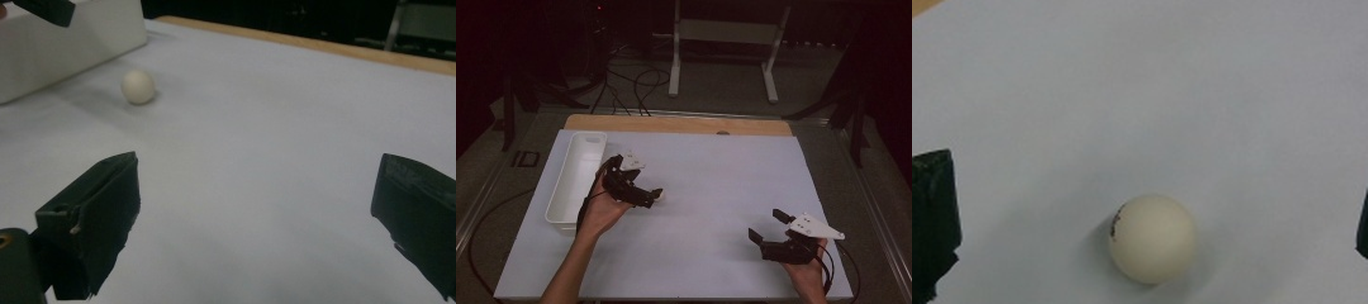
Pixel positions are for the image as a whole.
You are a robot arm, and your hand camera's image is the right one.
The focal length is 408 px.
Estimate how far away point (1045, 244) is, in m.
0.204
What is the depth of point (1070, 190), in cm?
22.0
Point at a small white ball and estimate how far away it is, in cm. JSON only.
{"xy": [1151, 239], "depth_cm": 16.9}
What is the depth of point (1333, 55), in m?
0.267
